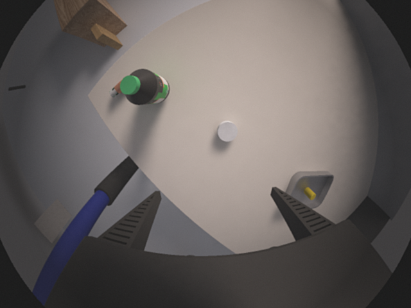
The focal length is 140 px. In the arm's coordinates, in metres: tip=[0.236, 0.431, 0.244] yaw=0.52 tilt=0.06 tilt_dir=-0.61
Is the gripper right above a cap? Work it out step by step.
Cap: at (227, 131)
Where the gripper would land: (205, 131)
Gap right in the image ≈ 0.049 m
Gap up in the image ≈ 0.004 m
Image right, in the arm's axes = (cos(yaw), sin(yaw)) = (cos(0.52), sin(0.52)) = (0.868, 0.497)
Image up, in the arm's axes = (-sin(yaw), cos(yaw)) = (-0.497, 0.868)
Move = gap right × image right + gap up × image up = 0.049 × (0.868, 0.497) + 0.004 × (-0.497, 0.868) = (0.041, 0.028) m
Target = tip + move = (0.236, 0.431) + (0.041, 0.028) = (0.277, 0.459) m
Distance to move = √(0.041² + 0.028²) = 0.050 m
Lined up (within 0.02 m)? 0.050 ≥ 0.02, so no
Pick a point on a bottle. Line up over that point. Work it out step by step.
Bottle: at (144, 87)
Where the gripper would land: (205, 131)
Gap right in the image ≈ -0.102 m
Gap up in the image ≈ 0.107 m
Image right, in the arm's axes = (cos(yaw), sin(yaw)) = (cos(0.52), sin(0.52)) = (0.868, 0.497)
Image up, in the arm's axes = (-sin(yaw), cos(yaw)) = (-0.497, 0.868)
Move = gap right × image right + gap up × image up = -0.102 × (0.868, 0.497) + 0.107 × (-0.497, 0.868) = (-0.142, 0.042) m
Target = tip + move = (0.236, 0.431) + (-0.142, 0.042) = (0.094, 0.473) m
Distance to move = √((-0.142)² + 0.042²) = 0.148 m
Lined up before moving (within 0.02 m)? 0.148 ≥ 0.02, so no
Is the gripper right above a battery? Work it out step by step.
Battery: at (115, 90)
Where the gripper would land: (205, 131)
Gap right in the image ≈ -0.225 m
Gap up in the image ≈ 0.126 m
Image right, in the arm's axes = (cos(yaw), sin(yaw)) = (cos(0.52), sin(0.52)) = (0.868, 0.497)
Image up, in the arm's axes = (-sin(yaw), cos(yaw)) = (-0.497, 0.868)
Move = gap right × image right + gap up × image up = -0.225 × (0.868, 0.497) + 0.126 × (-0.497, 0.868) = (-0.258, -0.002) m
Target = tip + move = (0.236, 0.431) + (-0.258, -0.002) = (-0.022, 0.429) m
Distance to move = √((-0.258)² + (-0.002)²) = 0.258 m
Lined up (within 0.02 m)? 0.258 ≥ 0.02, so no
